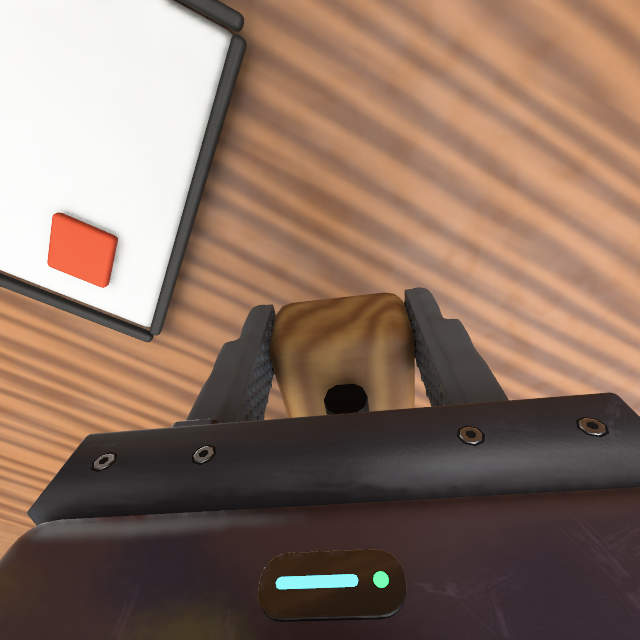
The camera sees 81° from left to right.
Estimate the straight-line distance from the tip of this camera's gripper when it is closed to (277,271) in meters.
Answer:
0.12

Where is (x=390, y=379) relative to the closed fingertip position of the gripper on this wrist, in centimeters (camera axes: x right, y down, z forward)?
(1.7, 2.4, -2.5)

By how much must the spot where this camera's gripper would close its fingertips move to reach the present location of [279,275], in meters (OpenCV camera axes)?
(-0.038, -0.031, 0.106)

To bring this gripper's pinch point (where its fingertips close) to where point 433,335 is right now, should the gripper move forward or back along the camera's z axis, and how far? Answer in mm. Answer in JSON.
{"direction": "back", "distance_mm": 42}

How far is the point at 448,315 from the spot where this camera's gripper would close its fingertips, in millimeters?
145

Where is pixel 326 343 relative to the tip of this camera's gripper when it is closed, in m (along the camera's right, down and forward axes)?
(-0.007, 0.010, -0.031)

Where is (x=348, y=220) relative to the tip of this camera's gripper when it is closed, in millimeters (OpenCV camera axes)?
(10, -65, 85)

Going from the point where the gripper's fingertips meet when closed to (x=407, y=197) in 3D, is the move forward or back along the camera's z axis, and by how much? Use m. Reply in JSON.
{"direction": "forward", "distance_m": 0.077}

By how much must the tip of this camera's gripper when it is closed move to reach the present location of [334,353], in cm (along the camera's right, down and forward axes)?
(-0.4, 1.3, -3.1)

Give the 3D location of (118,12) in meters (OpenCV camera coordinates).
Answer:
(-0.104, -0.158, 0.191)

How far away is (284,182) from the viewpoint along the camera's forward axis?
23.9 cm

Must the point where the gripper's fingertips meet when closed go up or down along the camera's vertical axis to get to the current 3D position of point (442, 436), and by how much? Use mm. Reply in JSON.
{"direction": "down", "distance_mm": 23}

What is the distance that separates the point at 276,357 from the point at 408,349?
4.8cm

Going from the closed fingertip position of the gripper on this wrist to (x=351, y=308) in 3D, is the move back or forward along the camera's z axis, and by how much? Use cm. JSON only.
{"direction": "back", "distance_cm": 1.9}

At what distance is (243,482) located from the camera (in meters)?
0.07

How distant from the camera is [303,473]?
65mm

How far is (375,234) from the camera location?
25.3 centimetres

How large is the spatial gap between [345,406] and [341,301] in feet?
0.14

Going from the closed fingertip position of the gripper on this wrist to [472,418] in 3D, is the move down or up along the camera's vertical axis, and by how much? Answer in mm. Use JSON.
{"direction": "down", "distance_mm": 20}

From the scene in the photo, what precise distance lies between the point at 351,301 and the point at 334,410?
0.04m
